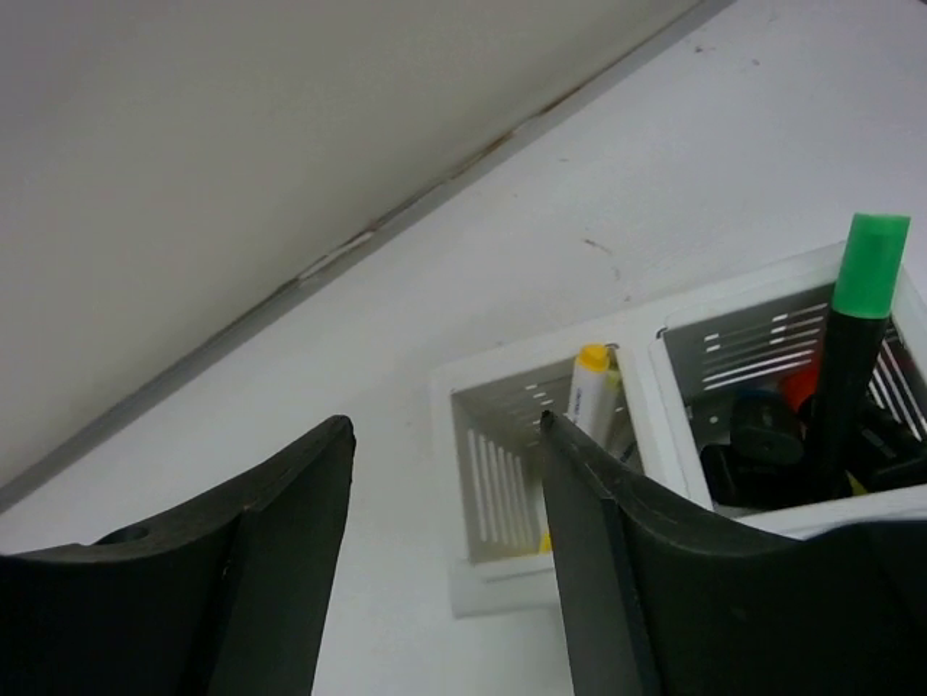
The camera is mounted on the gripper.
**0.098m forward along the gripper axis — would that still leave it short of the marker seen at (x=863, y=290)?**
no

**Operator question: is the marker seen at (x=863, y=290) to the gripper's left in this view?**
no

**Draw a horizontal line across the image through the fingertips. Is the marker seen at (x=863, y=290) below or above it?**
above

